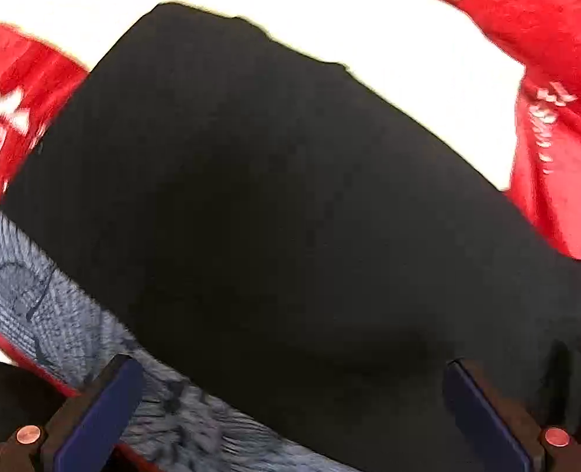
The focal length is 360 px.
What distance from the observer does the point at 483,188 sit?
15.9 cm

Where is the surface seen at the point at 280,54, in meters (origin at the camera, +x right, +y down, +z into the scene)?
(-0.004, -0.081, 0.147)

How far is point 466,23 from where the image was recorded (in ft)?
1.003

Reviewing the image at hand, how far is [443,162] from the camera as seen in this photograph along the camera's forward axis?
0.154 m

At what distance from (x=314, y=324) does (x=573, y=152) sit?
15.96 inches

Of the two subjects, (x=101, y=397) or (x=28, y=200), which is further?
(x=28, y=200)

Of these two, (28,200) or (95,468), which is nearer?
(95,468)

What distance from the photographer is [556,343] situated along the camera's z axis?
154 millimetres

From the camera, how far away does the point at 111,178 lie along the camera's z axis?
0.120m

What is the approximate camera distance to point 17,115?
143 mm

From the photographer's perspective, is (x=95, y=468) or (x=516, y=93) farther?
(x=516, y=93)

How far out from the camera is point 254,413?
0.114 meters

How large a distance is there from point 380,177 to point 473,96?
0.594ft

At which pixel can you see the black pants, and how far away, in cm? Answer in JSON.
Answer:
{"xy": [287, 229], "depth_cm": 13.0}

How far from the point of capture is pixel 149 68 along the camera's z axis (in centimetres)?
13.1

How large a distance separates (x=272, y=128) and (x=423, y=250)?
0.079 metres

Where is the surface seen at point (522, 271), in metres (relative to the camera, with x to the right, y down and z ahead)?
(0.118, 0.017, 0.156)

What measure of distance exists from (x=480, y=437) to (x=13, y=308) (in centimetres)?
16.6
